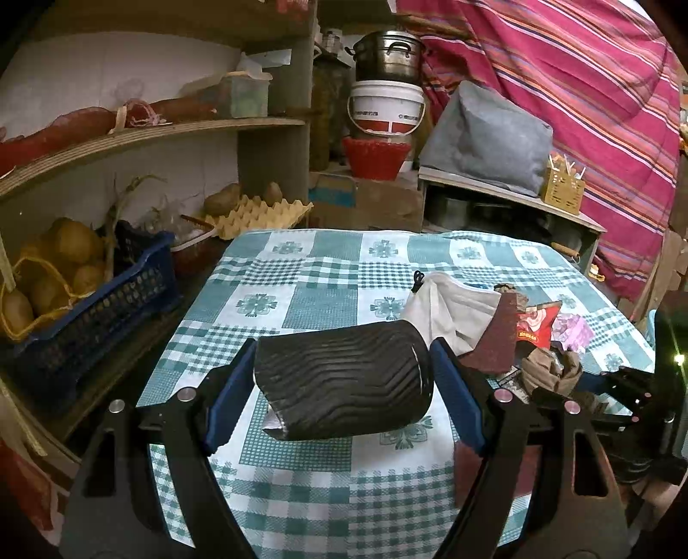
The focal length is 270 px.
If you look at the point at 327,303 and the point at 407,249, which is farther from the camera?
the point at 407,249

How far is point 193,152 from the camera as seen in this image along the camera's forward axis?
1.960ft

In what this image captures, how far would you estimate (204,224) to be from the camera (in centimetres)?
50.3

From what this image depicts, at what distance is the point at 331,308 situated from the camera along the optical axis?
308mm

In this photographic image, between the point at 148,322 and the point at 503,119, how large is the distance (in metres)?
1.129

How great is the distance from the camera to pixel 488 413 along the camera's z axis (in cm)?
6.3

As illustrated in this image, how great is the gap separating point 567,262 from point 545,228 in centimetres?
56.3

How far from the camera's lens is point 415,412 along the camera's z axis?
97mm

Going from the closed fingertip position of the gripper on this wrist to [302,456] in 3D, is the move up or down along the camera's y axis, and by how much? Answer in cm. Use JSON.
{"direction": "down", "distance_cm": 9.6}

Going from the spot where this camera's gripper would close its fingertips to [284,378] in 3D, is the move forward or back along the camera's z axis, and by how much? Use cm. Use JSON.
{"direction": "back", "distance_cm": 3.6}

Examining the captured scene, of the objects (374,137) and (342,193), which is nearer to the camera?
(342,193)

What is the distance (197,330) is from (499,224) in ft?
3.723

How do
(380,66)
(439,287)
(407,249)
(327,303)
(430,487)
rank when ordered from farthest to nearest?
(380,66)
(407,249)
(327,303)
(439,287)
(430,487)

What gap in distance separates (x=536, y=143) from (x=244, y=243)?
973 mm

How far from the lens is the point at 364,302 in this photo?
1.052 feet

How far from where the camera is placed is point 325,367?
0.099 m

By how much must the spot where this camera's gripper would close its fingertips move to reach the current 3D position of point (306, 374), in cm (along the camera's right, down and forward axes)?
(-1.4, 0.4, -3.4)

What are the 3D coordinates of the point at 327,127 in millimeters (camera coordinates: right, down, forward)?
(-63, -557, 902)

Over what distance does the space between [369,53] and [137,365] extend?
1149mm

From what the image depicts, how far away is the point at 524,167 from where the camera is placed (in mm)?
726

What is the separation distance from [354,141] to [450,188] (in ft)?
1.333

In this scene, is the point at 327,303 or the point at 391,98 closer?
the point at 327,303

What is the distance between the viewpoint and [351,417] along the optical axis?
0.297ft

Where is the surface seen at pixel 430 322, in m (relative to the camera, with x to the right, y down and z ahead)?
(0.080, 0.045, 0.235)

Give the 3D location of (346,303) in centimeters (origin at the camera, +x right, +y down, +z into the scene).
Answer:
(0.3, 3.5, 31.7)

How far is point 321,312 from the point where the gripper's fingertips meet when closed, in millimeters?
172

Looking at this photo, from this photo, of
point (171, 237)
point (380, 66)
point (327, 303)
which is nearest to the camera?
point (327, 303)
